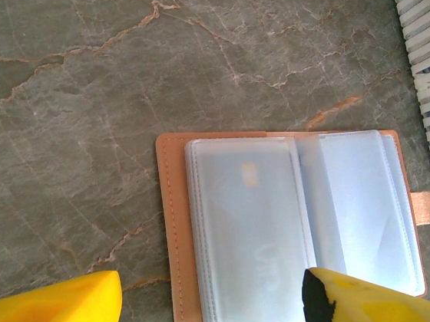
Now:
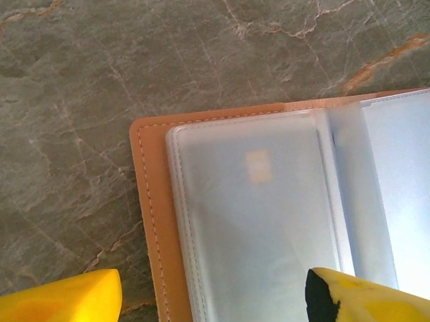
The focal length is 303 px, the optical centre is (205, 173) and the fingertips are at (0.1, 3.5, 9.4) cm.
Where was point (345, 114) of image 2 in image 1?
[308, 143]
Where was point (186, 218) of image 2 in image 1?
[198, 208]
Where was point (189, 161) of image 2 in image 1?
[202, 166]
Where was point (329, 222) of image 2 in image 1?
[298, 220]
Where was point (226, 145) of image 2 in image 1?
[228, 156]
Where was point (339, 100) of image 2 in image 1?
[303, 133]
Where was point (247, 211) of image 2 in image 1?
[242, 206]
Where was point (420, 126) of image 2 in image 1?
[357, 155]
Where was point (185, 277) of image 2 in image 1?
[194, 256]
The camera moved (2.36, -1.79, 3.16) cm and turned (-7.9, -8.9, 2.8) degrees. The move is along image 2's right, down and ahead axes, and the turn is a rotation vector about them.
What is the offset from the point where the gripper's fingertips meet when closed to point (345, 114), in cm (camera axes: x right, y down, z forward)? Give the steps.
Match in image 1: (308, 143)
Lens distortion: small
Without the rotation = (308, 143) rotated by (7.9, 8.9, -2.8) degrees = (365, 89)
Shift in y = 89 - 114 = -25 px
Pixels from centre = 89 - 173 = -84 px
Depth = (focal length × move down - pixels from centre × move ahead) / shift = (303 × (-1.79) - (-84) × 3.16) / (-25) = (-542.37 - (-265.44)) / (-25) = -276.93 / (-25) = 11.1 cm
Right of the camera = (x - centre x) × depth / focal length = (345 - 205) × 11.1 / 303 = 5.1 cm
Down from the camera = (y - centre y) × depth / focal length = (114 - 173) × 11.1 / 303 = -2.2 cm
Offset = (right, down, depth) - fingertips = (5.1, -2.2, 11.1) - (0.1, 3.5, 9.4) = (5.0, -5.7, 1.7) cm
Between the fingers? no
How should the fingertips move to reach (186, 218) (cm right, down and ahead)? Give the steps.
Match in image 1: (198, 208)
Lens distortion: small
Without the rotation = (198, 208) rotated by (7.9, 8.9, -2.8) degrees = (246, 165)
Shift in x = 246 - 186 = 60 px
Pixels from centre = 246 - 205 = 41 px
Depth = (focal length × move right - pixels from centre × move ahead) / shift = (303 × 2.36 - 41 × 3.16) / 60 = (715.08 - 129.56) / 60 = 585.52 / 60 = 9.8 cm
Right of the camera = (x - centre x) × depth / focal length = (186 - 205) × 9.8 / 303 = -0.6 cm
Down from the camera = (y - centre y) × depth / focal length = (218 - 173) × 9.8 / 303 = 1.5 cm
Offset = (right, down, depth) - fingertips = (-0.6, 1.5, 9.8) - (0.1, 3.5, 9.4) = (-0.7, -2.0, 0.4) cm
Between the fingers? maybe
